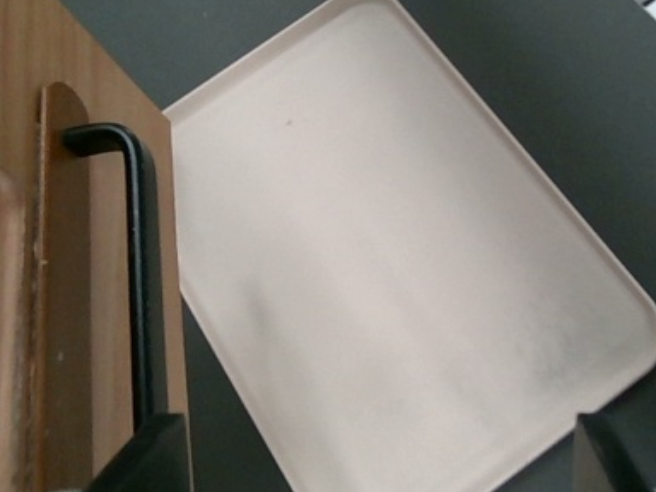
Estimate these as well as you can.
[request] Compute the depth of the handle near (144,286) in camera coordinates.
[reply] approx. 24.3 centimetres
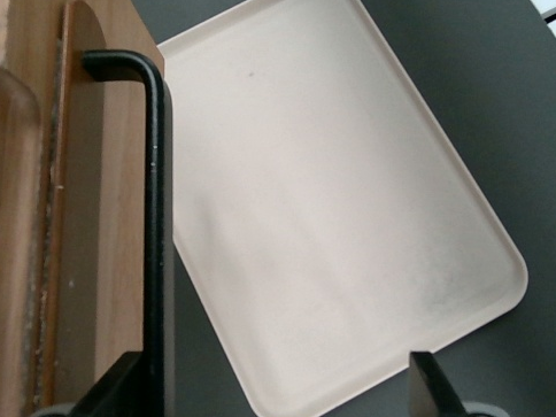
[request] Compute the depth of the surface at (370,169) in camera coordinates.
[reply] approx. 41.2 centimetres
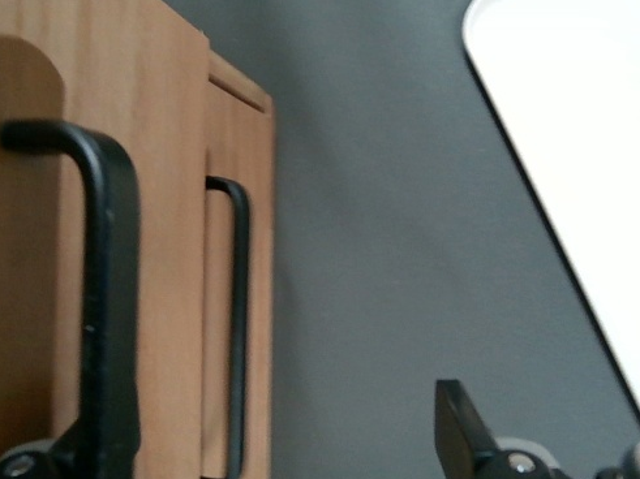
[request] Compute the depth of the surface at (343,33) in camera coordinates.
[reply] approx. 37.3 centimetres
